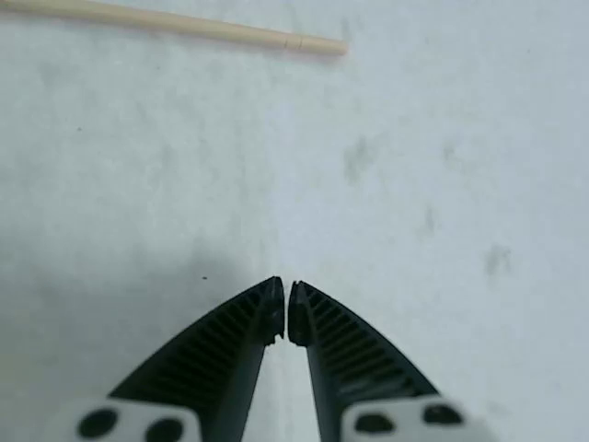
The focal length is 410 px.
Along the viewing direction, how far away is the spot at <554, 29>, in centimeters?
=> 21.5
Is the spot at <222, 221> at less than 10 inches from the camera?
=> Yes.
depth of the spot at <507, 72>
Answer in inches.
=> 7.9
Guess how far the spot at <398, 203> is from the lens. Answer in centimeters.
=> 17.1
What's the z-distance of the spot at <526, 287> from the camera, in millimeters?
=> 187
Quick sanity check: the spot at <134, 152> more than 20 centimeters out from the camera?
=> No.
